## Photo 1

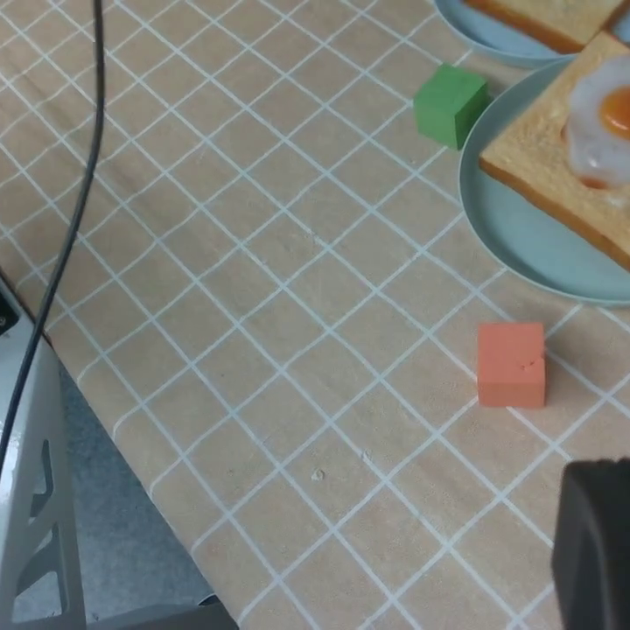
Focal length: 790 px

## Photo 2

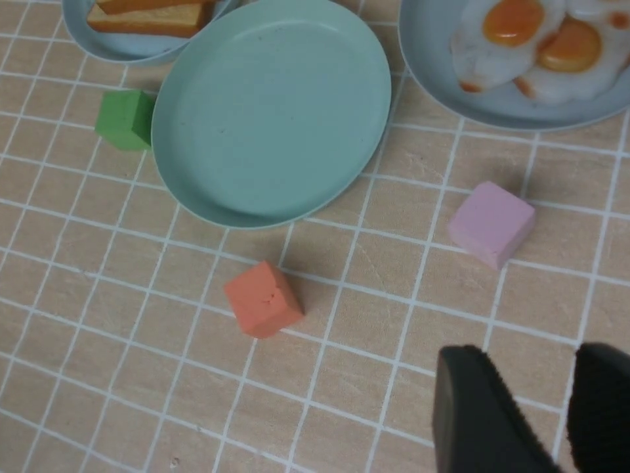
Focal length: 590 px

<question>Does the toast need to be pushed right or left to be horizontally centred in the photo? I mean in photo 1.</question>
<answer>left</answer>
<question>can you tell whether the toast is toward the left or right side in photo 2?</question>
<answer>left</answer>
